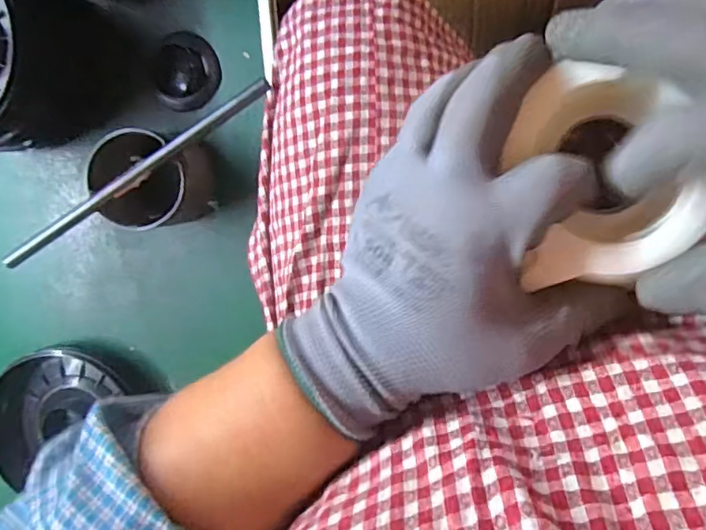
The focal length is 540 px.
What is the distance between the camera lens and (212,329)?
48.2 cm

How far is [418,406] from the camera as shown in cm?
24.4

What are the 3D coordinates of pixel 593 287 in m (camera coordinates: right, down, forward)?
(0.100, 0.009, 0.218)

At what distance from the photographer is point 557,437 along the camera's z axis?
20.4 cm

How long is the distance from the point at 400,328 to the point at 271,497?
86 millimetres

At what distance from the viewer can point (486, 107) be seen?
19.2 centimetres

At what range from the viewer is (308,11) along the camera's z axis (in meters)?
0.358

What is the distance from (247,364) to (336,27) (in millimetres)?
228

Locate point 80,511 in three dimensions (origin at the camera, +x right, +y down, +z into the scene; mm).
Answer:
(-100, 91, 223)

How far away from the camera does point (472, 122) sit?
0.194m

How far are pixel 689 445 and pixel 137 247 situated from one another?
43.4 cm

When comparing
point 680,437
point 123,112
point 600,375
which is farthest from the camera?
point 123,112

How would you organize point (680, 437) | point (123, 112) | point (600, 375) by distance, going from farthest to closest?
1. point (123, 112)
2. point (600, 375)
3. point (680, 437)

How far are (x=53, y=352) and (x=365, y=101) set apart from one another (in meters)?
0.359

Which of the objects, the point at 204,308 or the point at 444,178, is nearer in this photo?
the point at 444,178

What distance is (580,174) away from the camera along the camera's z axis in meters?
0.198

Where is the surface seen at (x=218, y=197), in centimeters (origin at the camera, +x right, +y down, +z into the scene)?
(-11.2, -5.8, 46.9)

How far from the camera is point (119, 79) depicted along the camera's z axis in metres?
0.457

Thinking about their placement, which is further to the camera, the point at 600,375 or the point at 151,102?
the point at 151,102

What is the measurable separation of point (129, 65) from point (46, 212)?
147 mm

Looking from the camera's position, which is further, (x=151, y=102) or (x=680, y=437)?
(x=151, y=102)

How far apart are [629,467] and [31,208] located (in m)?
0.503

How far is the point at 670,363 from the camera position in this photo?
0.196 meters
